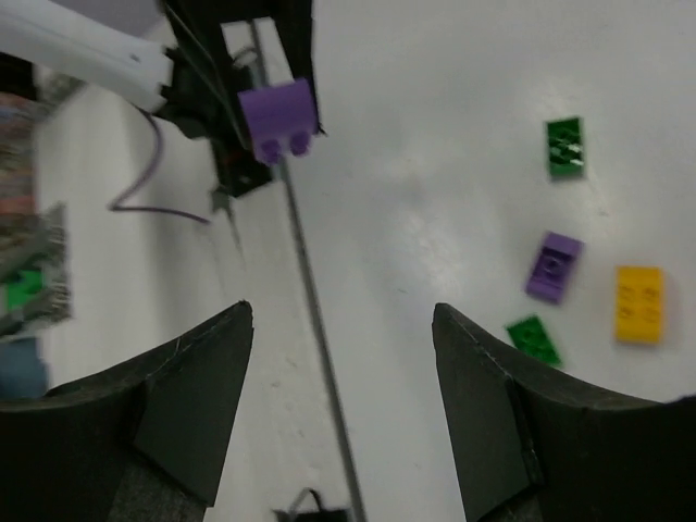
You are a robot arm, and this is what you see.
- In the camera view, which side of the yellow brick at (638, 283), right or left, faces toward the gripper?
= left
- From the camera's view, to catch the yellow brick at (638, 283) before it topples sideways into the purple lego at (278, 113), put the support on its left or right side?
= left
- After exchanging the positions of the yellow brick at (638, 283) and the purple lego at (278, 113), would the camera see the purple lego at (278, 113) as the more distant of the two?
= yes
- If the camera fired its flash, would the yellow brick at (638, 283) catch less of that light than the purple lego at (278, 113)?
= yes
